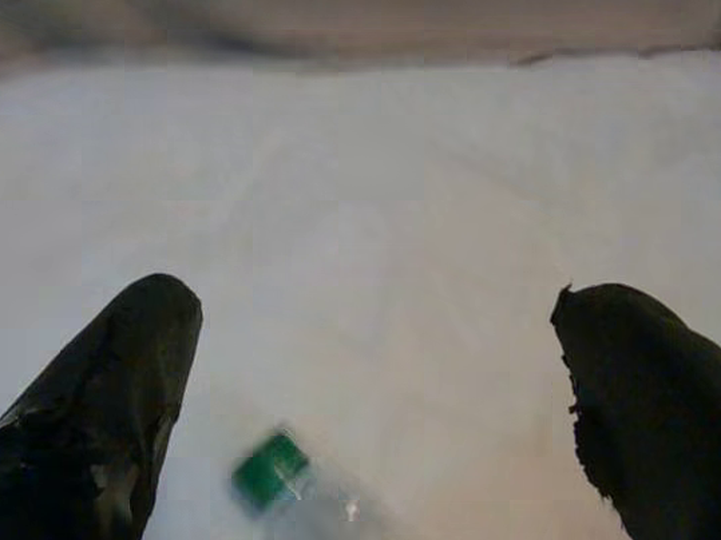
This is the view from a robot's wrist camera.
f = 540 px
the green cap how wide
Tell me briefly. Somewhere near 3.0 centimeters.
